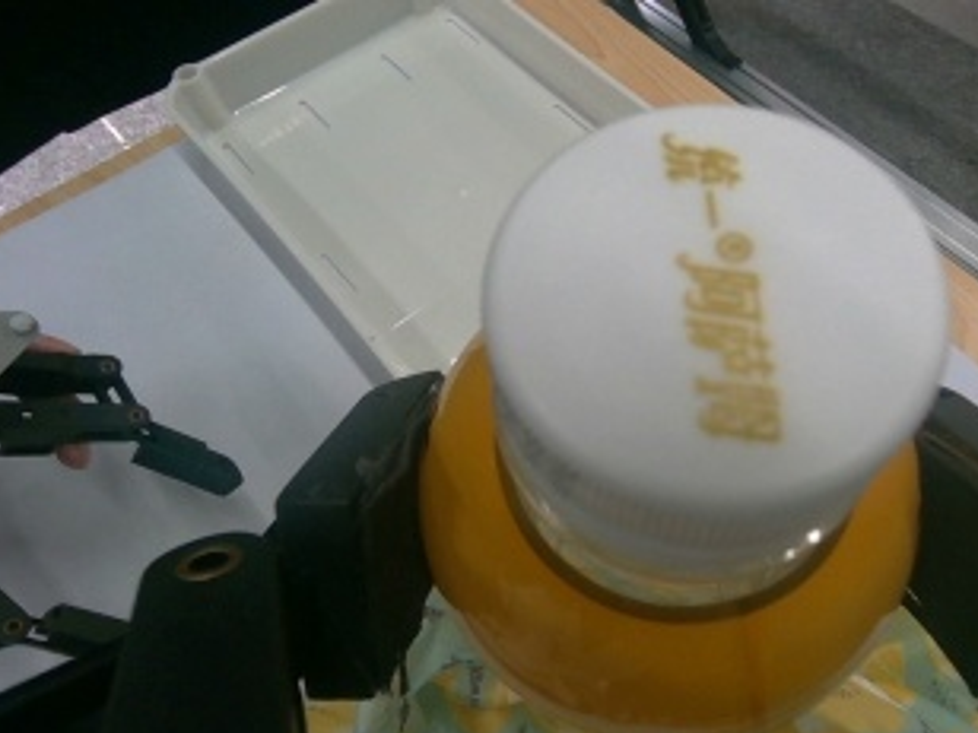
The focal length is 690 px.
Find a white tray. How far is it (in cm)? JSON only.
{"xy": [379, 118], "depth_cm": 43.8}
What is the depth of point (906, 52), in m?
1.370
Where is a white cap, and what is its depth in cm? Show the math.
Location: (716, 296)
Opposite edges: (494, 374), (946, 301)
Apparent size = √((946 − 494)² + (374 − 301)²) = 458 px
Physical size ≈ 3.3 cm
Depth = focal length × physical size / apparent size = 690 × 3.3 / 458 = 5.0 cm
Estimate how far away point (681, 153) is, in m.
0.055
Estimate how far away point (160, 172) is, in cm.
42.1
